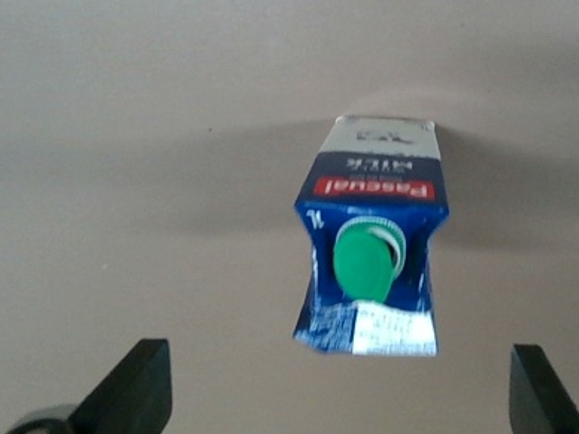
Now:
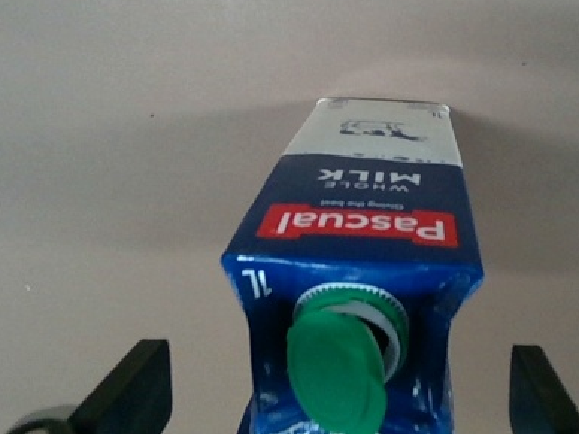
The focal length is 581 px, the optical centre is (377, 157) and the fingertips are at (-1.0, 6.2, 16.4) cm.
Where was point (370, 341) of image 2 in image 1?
[383, 247]
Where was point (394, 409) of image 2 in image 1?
[396, 293]
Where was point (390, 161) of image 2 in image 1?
[392, 156]
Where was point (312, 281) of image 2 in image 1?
[348, 217]
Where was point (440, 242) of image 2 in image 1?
[424, 197]
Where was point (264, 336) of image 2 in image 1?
[320, 250]
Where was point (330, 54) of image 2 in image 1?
[346, 84]
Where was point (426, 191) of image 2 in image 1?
[415, 172]
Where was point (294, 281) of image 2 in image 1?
[337, 217]
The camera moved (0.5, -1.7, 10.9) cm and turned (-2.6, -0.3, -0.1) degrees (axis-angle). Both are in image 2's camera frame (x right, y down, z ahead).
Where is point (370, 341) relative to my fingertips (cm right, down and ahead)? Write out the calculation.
Match in image 1: (383, 247)
Lens distortion: small
Without the rotation = (383, 247) rotated by (2.6, 0.3, 0.1) degrees = (386, 220)
Shift in y = 220 - 341 = -121 px
Pixels from centre = 220 - 157 = 63 px
Depth = (focal length * move down - pixels from centre * move ahead) / shift = (581 * (-1.7) - 63 * 10.9) / (-121) = (-987.7 - 686.7) / (-121) = -1674.4 / (-121) = 13.8 cm
Right of the camera = (x - centre x) * depth / focal length = (370 - 377) * 13.8 / 581 = -0.2 cm
Down from the camera = (y - centre y) * depth / focal length = (341 - 157) * 13.8 / 581 = 4.4 cm
From the fingertips = (right, down, depth) - fingertips = (-0.2, 4.4, 13.8) - (-1.0, 6.2, 16.4) = (0.8, -1.8, -2.6) cm
Is that point where the fingertips would close? no
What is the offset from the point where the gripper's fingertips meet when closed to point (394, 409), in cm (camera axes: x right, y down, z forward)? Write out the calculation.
Match in image 1: (396, 293)
Lens distortion: small
Without the rotation = (396, 293) rotated by (2.6, 0.3, 0.1) degrees = (399, 266)
Shift in y = 266 - 409 = -143 px
Pixels from centre = 266 - 157 = 109 px
Depth = (focal length * move down - pixels from centre * move ahead) / shift = (581 * (-1.7) - 109 * 10.9) / (-143) = (-987.7 - 1188.1) / (-143) = -2175.8 / (-143) = 15.2 cm
Right of the camera = (x - centre x) * depth / focal length = (394 - 377) * 15.2 / 581 = 0.4 cm
Down from the camera = (y - centre y) * depth / focal length = (409 - 157) * 15.2 / 581 = 6.6 cm
From the fingertips = (right, down, depth) - fingertips = (0.4, 6.6, 15.2) - (-1.0, 6.2, 16.4) = (1.4, 0.4, -1.2) cm
Is that point where the fingertips would close? yes
